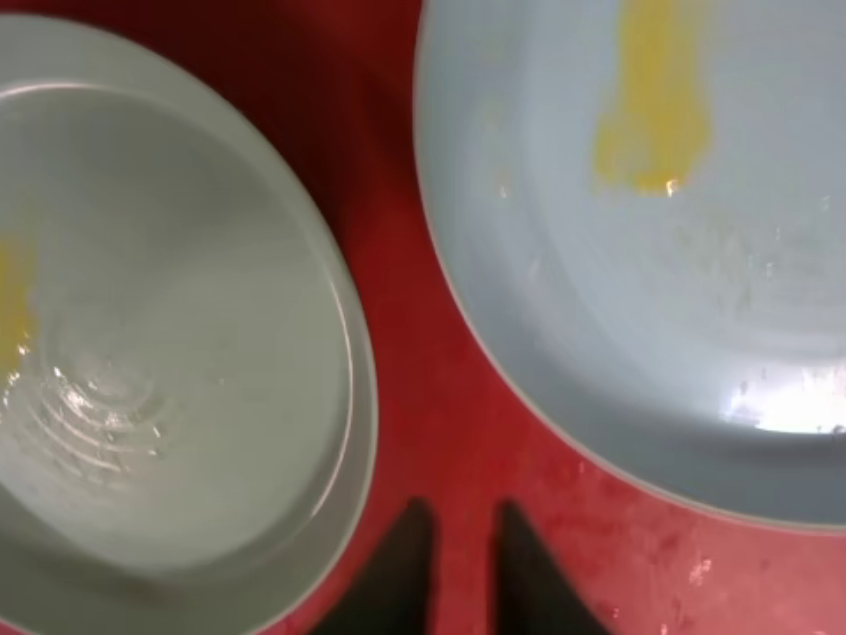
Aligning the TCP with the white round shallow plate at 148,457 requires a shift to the left.
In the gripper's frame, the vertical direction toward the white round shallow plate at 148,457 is down.
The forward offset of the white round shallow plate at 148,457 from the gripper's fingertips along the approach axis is 0.077 metres.
